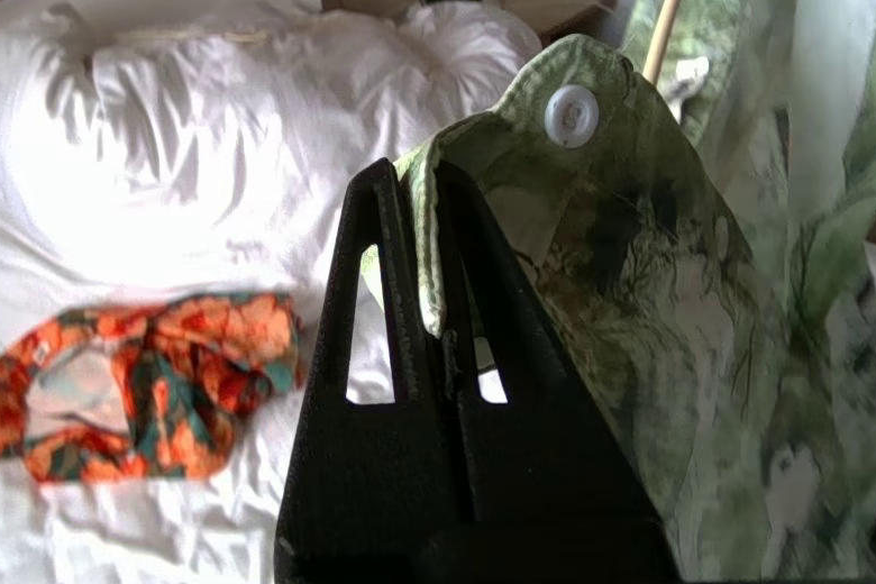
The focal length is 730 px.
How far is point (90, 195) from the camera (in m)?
0.94
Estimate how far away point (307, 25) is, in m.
1.11
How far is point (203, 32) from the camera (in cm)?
104.1
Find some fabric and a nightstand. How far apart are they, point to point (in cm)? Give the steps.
Fabric: pixel (131, 384), depth: about 84.7 cm
Nightstand: pixel (555, 6), depth: about 175.2 cm
Offset in the image plane: about 104.1 cm
Depth offset = 175.2 - 84.7 = 90.5 cm
Distance = sqrt(offset in the image plane^2 + depth offset^2) = sqrt(104.1^2 + 90.5^2) = 137.9 cm
